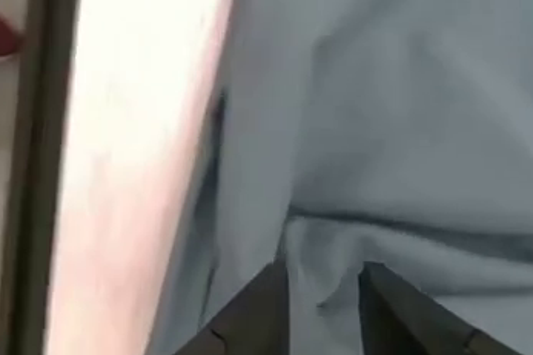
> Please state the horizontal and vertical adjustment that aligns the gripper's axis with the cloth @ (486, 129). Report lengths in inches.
Right by 3.1 inches / up by 0.4 inches.
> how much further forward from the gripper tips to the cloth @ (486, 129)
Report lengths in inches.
4.3 inches.
